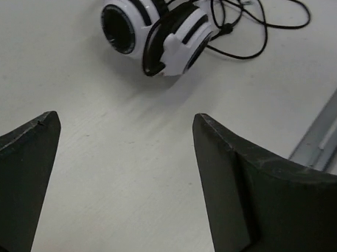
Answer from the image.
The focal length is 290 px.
The camera sees the round earcups at (126, 25) at a depth of 33.4 cm.
